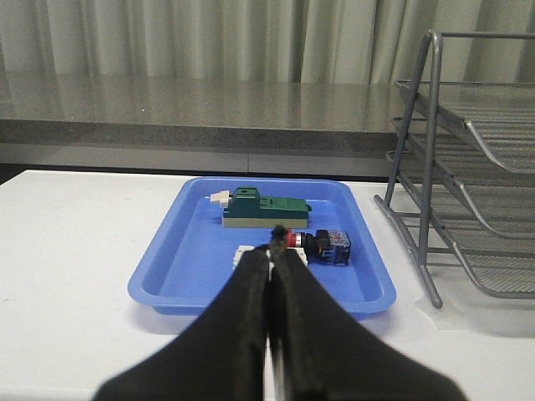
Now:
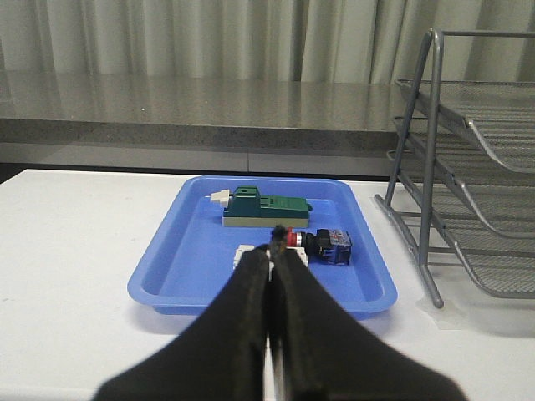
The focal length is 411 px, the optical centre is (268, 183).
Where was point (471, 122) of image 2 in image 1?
[469, 123]
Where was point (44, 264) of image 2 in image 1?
[44, 264]
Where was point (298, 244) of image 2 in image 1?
[298, 244]
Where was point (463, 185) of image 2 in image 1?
[462, 185]
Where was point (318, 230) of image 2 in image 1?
[318, 231]
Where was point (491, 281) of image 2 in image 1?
[489, 282]
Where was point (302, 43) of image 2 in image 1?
[301, 44]
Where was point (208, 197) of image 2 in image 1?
[208, 198]
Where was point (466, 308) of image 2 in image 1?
[465, 308]
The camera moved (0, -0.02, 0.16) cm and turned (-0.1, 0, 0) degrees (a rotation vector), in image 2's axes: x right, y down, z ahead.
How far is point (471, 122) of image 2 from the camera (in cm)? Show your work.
Match in image 1: (469, 123)
Lens distortion: small
Without the rotation = (469, 123) rotated by (0.1, 0, 0) degrees = (469, 122)
Disparity in x = 469 - 471 = -2 px, too small to triangulate
Depth ~ 36.9 cm
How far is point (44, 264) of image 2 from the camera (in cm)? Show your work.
Match in image 1: (44, 264)
Lens distortion: small
Without the rotation = (44, 264) rotated by (0.1, 0, 0) degrees = (44, 263)
Disparity in y = 263 - 264 = -1 px, too small to triangulate
Depth ~ 46.4 cm
